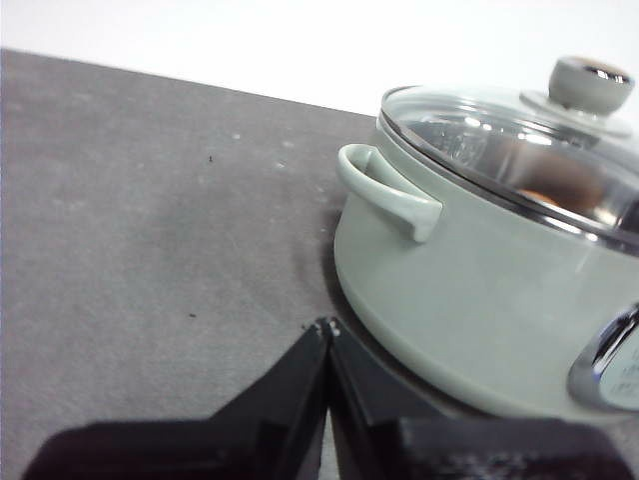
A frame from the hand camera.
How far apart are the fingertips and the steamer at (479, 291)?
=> roughly 12.3 cm
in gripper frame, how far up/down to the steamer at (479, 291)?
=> 3.3 cm down
